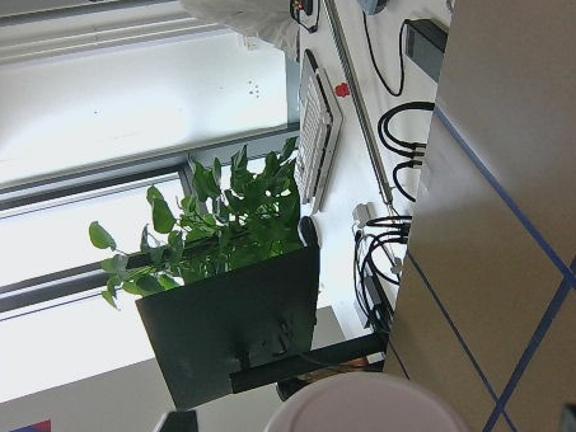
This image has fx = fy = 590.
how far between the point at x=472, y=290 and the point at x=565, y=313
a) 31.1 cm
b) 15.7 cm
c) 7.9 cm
b) 15.7 cm

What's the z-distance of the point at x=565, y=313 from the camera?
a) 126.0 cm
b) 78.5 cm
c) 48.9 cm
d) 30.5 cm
c) 48.9 cm

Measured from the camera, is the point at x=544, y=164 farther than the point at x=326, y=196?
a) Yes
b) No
b) No

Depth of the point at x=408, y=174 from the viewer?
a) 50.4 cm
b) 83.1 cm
b) 83.1 cm

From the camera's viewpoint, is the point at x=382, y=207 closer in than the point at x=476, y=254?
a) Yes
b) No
b) No

